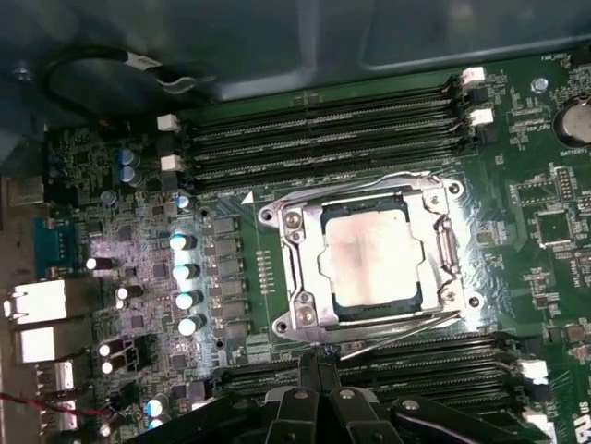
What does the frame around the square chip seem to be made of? It seems to be made of silver-coloured metal.
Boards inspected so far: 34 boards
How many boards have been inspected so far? 34 boards
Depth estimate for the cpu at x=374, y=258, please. It's roughly 0.17 metres from the lens.
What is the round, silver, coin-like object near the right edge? A coin cell battery
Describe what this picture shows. A black gripper reaches in from the bottom over a green circuit board with a processor, memory slots and rows of small components, inside a bluish-grey case.
